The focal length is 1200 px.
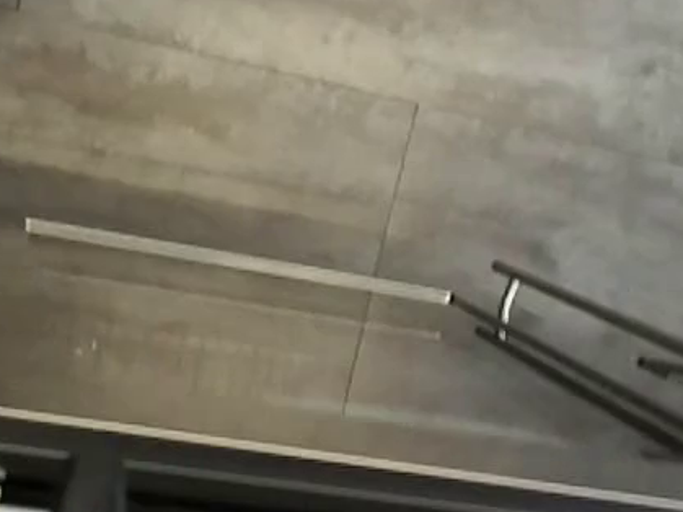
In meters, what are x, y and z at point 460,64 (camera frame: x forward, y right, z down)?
(1.358, 0.126, -0.206)

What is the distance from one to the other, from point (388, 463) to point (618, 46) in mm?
945

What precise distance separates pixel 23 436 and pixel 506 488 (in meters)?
0.231

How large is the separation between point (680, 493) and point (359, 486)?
21.0 centimetres

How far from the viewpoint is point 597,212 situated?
1434 millimetres

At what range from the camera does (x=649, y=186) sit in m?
1.446

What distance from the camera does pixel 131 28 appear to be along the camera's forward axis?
1251 mm

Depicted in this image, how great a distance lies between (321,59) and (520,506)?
818 mm

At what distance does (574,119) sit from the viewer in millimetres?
1406

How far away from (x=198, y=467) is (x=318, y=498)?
5.8cm

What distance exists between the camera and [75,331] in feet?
2.555

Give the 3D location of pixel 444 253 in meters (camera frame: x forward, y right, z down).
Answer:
(1.389, 0.114, -0.001)

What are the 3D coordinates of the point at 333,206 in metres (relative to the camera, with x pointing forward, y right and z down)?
(1.342, -0.011, -0.053)

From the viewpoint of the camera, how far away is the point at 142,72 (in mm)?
1260

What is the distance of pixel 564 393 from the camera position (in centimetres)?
101.5

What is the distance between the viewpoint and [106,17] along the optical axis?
124.1cm

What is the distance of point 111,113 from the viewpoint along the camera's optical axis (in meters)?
1.257
